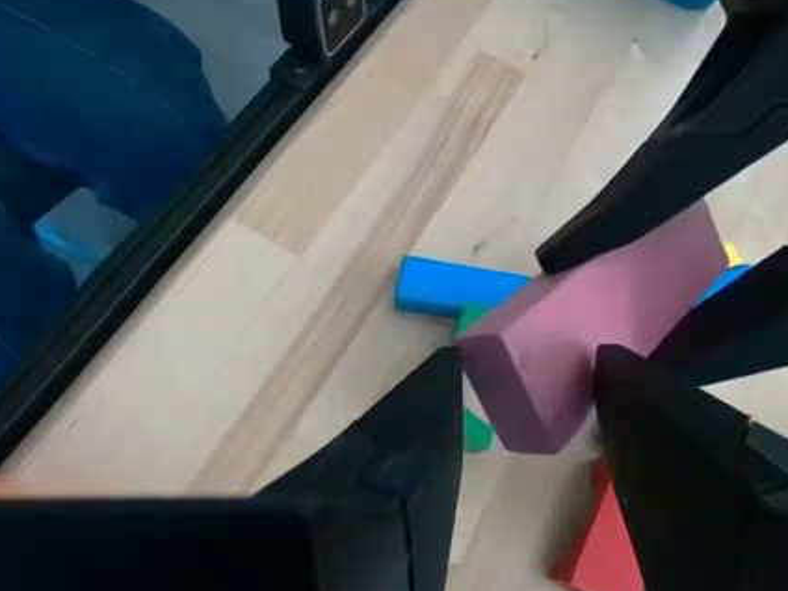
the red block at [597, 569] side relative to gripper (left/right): right
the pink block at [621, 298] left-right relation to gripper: right
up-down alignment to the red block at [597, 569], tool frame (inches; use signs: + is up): -5.6
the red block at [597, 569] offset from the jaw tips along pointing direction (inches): 3.6
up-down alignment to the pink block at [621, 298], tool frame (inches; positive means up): 0.4
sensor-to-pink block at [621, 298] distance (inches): 4.8
